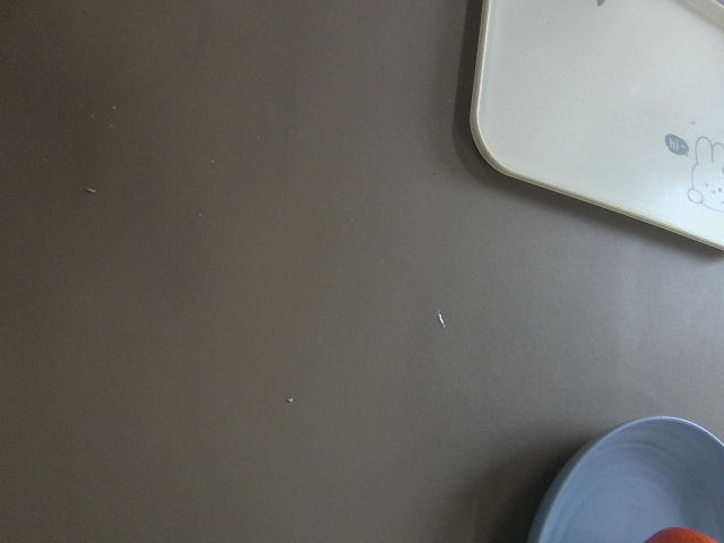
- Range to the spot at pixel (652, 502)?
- 37.6 cm
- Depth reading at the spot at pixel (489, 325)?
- 34.0 cm
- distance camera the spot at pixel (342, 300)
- 30.2 cm
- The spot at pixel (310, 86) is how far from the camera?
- 30.9 cm
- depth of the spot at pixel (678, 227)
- 40.8 cm
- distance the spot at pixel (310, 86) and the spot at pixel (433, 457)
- 23.1 cm
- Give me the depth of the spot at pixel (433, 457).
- 31.3 cm
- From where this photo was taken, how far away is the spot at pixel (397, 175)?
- 32.5 cm
